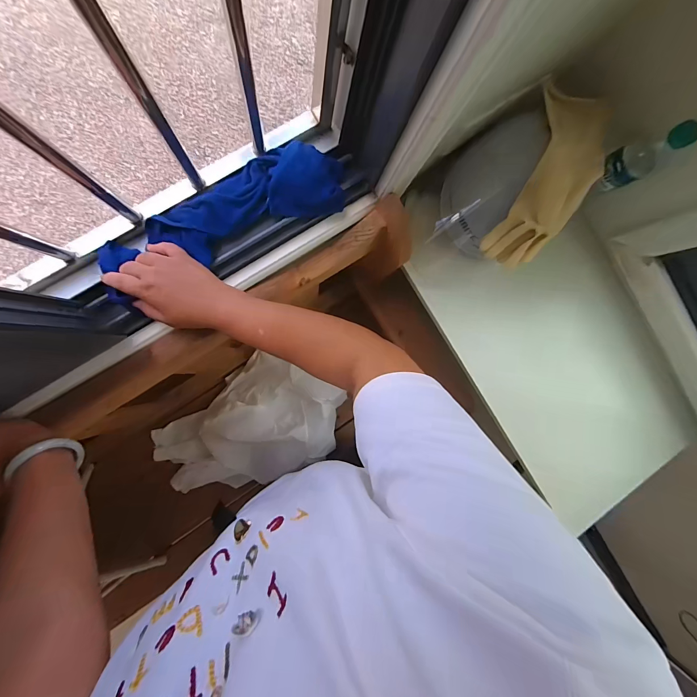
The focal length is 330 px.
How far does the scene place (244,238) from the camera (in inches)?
19.24

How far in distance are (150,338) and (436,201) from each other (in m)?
0.541

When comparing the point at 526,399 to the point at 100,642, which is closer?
the point at 100,642

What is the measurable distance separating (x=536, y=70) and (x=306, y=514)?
786mm

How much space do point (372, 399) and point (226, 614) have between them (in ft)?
0.641

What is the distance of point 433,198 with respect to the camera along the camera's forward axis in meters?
0.609

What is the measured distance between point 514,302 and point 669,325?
1.032ft

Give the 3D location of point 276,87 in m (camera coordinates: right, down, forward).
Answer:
(-0.326, -1.182, 1.480)

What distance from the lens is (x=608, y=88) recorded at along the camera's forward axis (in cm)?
51.9

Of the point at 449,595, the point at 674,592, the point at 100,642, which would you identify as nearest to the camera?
the point at 449,595

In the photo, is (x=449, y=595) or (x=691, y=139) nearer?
(x=449, y=595)

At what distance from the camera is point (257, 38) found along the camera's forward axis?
57.44 inches

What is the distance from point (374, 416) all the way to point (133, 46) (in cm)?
201.6

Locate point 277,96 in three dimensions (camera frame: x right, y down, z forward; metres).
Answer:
(-0.323, -1.141, 1.480)

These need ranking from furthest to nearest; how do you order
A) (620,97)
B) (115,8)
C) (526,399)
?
(115,8), (526,399), (620,97)

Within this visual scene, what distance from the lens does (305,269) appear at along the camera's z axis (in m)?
0.532

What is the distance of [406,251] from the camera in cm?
54.6

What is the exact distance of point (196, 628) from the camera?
236mm

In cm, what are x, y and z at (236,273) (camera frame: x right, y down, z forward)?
(-16.8, -11.2, 49.0)

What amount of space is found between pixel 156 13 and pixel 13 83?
25.53 inches

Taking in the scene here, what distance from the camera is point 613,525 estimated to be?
1.472 metres

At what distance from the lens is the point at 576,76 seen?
543 millimetres

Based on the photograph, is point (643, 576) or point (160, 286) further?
point (643, 576)
